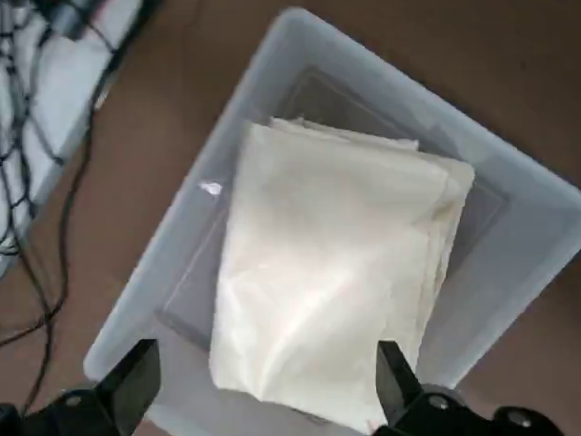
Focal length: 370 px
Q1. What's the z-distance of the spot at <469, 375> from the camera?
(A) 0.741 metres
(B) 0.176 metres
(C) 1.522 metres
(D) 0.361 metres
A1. (D) 0.361 metres

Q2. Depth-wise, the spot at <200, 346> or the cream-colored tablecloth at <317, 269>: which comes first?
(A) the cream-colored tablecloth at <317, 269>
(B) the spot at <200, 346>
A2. (A) the cream-colored tablecloth at <317, 269>

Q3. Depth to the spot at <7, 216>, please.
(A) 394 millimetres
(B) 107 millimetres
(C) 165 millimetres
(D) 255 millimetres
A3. (A) 394 millimetres

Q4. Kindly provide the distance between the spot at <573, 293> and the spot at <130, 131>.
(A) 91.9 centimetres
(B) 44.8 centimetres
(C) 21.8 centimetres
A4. (B) 44.8 centimetres

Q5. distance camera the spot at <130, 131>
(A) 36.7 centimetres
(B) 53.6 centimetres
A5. (A) 36.7 centimetres

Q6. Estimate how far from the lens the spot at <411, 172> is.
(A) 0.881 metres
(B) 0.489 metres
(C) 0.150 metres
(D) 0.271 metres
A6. (D) 0.271 metres

